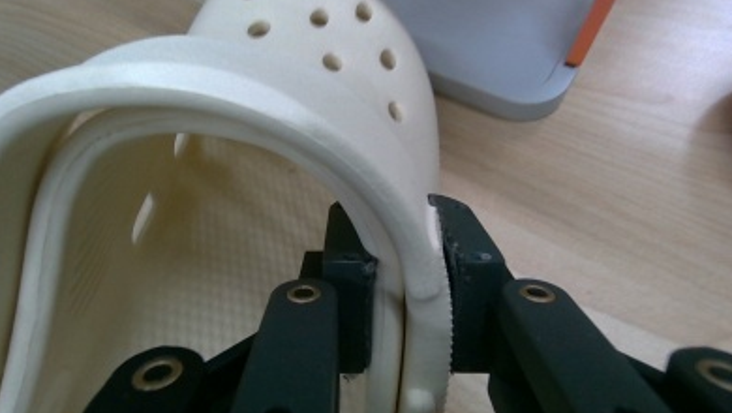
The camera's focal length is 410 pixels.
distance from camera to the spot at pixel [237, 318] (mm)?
approximately 166 millimeters

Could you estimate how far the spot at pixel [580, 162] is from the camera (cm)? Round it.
approximately 18 centimeters

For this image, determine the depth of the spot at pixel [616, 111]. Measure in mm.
approximately 193 millimeters

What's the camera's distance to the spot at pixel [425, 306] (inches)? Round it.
approximately 3 inches

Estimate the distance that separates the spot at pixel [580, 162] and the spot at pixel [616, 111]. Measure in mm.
approximately 34 millimeters

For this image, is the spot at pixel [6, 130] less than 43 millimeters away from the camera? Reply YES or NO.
NO

